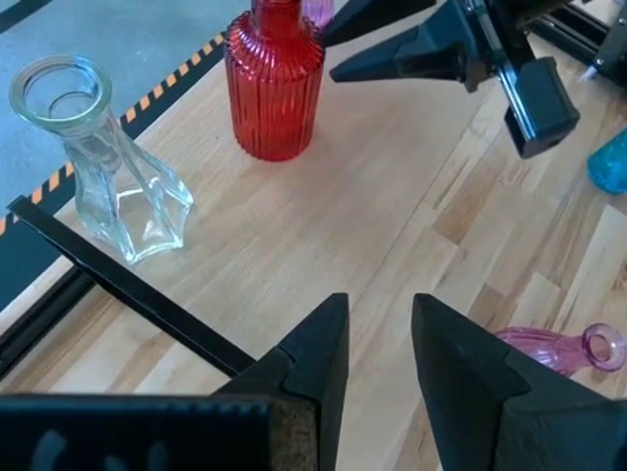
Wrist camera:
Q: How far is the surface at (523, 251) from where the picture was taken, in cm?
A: The surface at (523, 251) is at a depth of 47.2 cm.
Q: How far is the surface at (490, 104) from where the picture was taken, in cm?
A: The surface at (490, 104) is at a depth of 55.0 cm.
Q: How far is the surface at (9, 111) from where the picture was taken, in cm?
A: The surface at (9, 111) is at a depth of 145.6 cm.
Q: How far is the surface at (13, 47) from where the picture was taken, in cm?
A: The surface at (13, 47) is at a depth of 155.2 cm.
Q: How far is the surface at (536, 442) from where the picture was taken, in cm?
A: The surface at (536, 442) is at a depth of 5.0 cm.
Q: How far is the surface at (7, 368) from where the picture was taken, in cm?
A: The surface at (7, 368) is at a depth of 38.2 cm.
